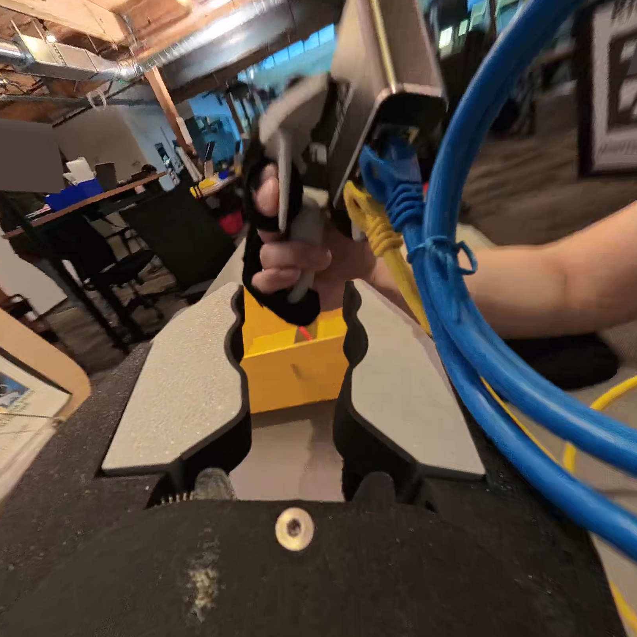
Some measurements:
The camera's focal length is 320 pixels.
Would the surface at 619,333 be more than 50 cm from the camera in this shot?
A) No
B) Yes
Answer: B
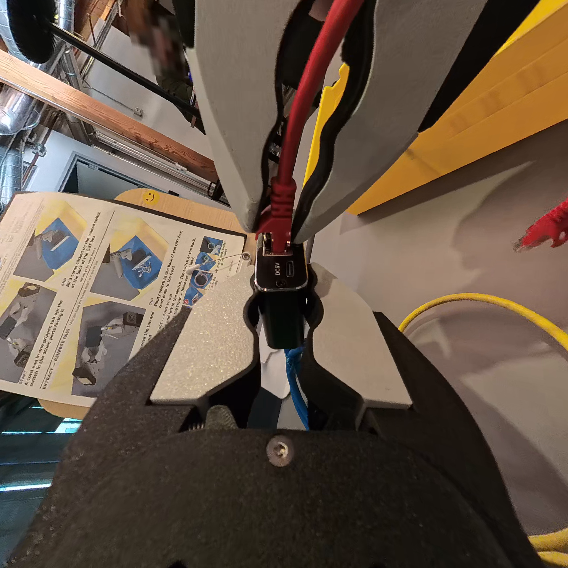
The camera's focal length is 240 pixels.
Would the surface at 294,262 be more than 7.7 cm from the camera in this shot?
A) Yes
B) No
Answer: A
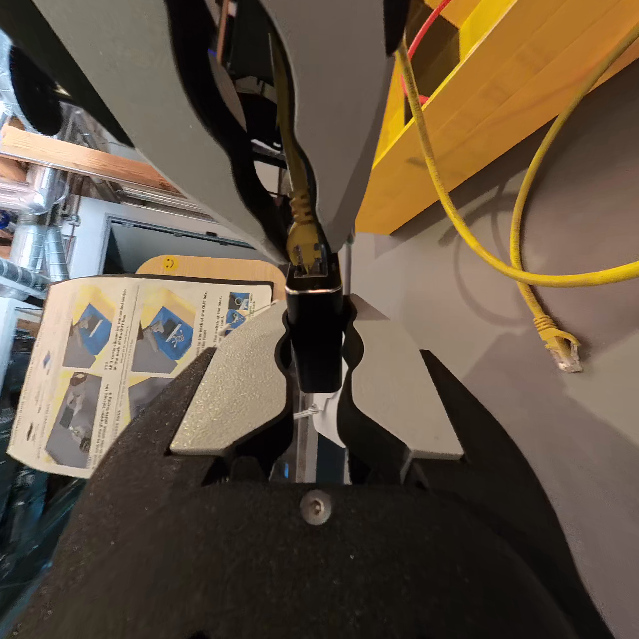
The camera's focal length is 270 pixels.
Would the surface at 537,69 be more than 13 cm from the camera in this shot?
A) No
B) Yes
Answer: B
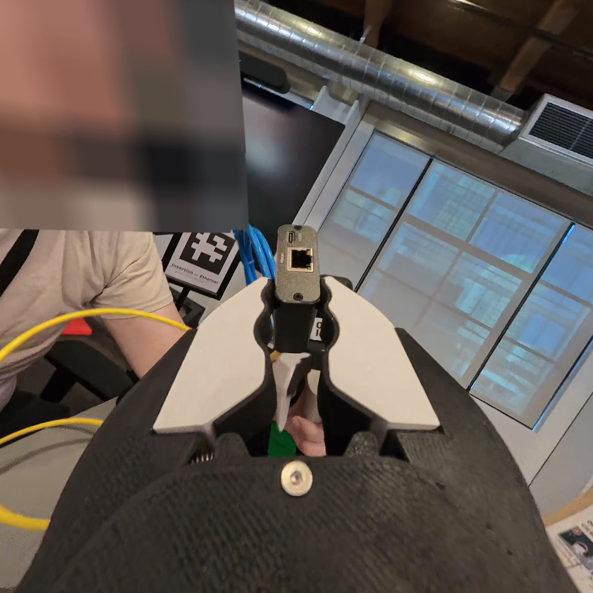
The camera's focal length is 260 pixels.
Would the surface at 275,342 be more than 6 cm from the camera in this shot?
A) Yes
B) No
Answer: A
